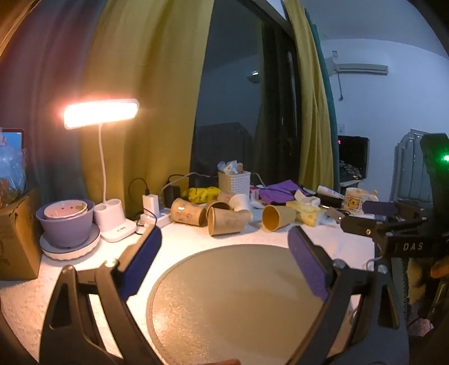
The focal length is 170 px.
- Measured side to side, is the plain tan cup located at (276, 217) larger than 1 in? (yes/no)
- yes
